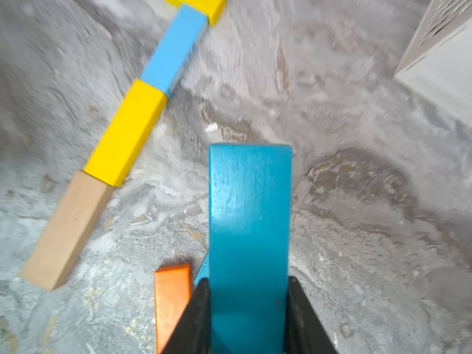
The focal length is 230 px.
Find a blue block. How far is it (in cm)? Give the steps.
Position in the image: (249, 170)
Endpoints: (209, 256), (288, 256)
Size in pixels = 288 - 209 = 79 px
Real size ~ 2.8 cm
Distance from the camera = focal length * real size / size in pixels = 230 * 2.8 / 79 = 8.2 cm
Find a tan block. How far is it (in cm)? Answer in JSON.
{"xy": [49, 265], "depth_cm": 18.8}
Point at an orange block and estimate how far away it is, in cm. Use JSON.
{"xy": [172, 276], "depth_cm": 19.5}
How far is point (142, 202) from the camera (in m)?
0.217
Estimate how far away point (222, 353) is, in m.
0.084
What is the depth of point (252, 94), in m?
0.242
